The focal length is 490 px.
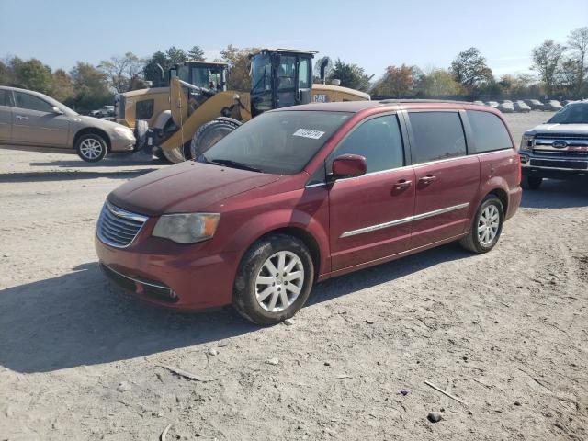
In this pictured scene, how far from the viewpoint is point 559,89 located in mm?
74000

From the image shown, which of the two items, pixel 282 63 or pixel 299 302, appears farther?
pixel 282 63

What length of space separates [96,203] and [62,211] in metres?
0.75

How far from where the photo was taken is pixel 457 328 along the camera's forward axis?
401cm

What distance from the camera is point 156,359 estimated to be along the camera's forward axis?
3430mm

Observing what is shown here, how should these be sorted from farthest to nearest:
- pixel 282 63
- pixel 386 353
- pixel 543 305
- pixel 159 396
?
pixel 282 63 → pixel 543 305 → pixel 386 353 → pixel 159 396

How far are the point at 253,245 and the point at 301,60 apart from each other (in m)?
10.4

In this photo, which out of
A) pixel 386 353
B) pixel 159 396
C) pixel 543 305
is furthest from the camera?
pixel 543 305

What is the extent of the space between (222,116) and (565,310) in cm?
1017

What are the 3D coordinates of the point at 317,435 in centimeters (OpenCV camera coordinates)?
(13, 117, 267)

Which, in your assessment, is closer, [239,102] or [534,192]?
[534,192]

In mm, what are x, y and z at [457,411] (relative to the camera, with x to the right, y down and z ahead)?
(966, 1129, 2910)

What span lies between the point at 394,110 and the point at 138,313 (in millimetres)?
3090

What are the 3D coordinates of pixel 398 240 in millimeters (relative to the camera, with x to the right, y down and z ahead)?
(1023, 194, 4820)

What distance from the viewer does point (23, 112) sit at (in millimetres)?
11641

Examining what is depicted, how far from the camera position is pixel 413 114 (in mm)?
5086

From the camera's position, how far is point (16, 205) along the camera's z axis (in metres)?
8.02

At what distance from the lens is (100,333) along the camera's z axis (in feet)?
12.4

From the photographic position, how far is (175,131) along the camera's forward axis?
43.0 ft

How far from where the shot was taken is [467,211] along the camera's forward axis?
5.55 metres

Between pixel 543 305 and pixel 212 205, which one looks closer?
pixel 212 205

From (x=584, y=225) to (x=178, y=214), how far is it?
654 cm

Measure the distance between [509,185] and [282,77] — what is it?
8148 millimetres
